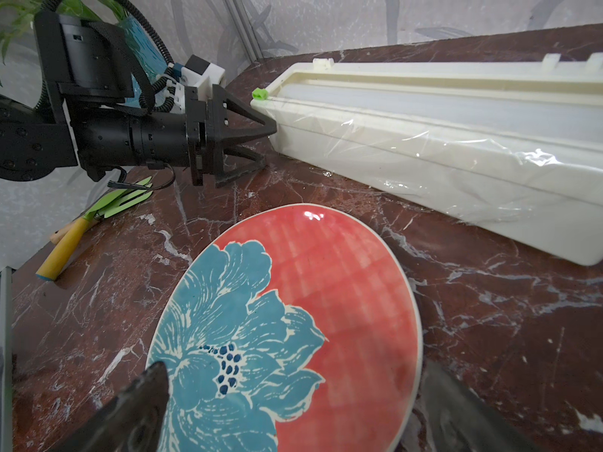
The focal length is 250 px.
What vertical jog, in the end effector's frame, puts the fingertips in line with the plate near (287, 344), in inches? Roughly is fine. 3 inches down
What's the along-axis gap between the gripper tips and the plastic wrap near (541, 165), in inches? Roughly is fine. 3 inches
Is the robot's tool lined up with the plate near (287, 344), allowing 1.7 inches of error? No
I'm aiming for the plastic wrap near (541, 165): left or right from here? Right
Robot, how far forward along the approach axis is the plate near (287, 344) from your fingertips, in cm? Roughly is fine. 8 centimeters
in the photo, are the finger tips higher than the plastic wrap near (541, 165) No
